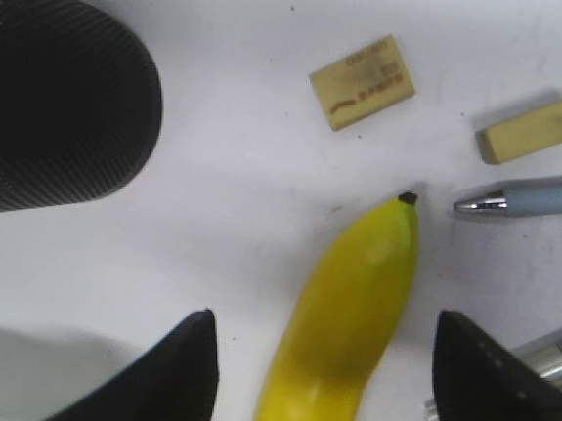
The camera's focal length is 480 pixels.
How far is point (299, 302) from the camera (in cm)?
18.2
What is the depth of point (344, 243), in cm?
17.0
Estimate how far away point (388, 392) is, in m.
0.187
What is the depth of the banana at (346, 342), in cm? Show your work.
Physical span: about 3.6 cm
Edges: (290, 319), (381, 356)
Apparent span = sqrt((381 - 290)^2 + (356 - 319)^2) = 98 px
Distance from the camera = focal length * physical span / apparent span = 480 * 3.6 / 98 = 17.6 cm
